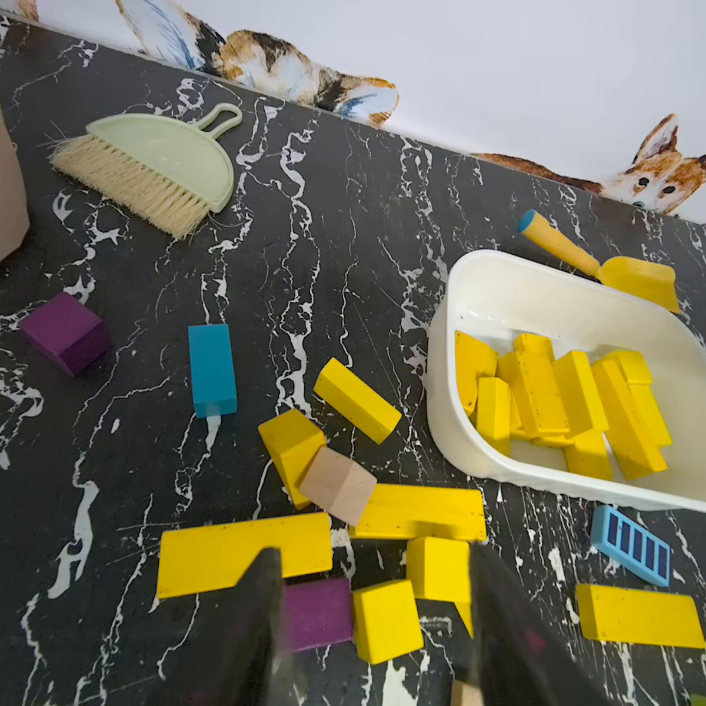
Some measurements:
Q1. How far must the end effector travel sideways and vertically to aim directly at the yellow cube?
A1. Right 0.3 centimeters, down 12.7 centimeters

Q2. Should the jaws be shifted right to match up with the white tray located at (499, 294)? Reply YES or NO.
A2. YES

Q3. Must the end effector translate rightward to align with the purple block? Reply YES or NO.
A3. NO

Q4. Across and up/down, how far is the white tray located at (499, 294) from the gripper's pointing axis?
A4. Right 10.3 centimeters, down 2.9 centimeters

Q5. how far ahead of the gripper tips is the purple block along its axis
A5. 6.6 centimeters

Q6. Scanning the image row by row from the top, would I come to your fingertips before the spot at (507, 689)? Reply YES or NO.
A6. YES

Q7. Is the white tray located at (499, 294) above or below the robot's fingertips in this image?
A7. Above

